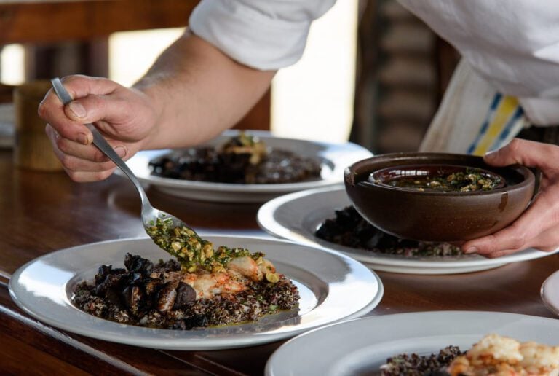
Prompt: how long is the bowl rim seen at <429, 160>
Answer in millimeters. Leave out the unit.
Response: 171

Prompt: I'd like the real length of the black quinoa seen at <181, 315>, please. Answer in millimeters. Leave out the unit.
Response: 175

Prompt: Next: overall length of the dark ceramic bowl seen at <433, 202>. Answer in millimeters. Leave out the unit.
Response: 157

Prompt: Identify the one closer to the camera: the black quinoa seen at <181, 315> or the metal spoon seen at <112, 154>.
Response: black quinoa

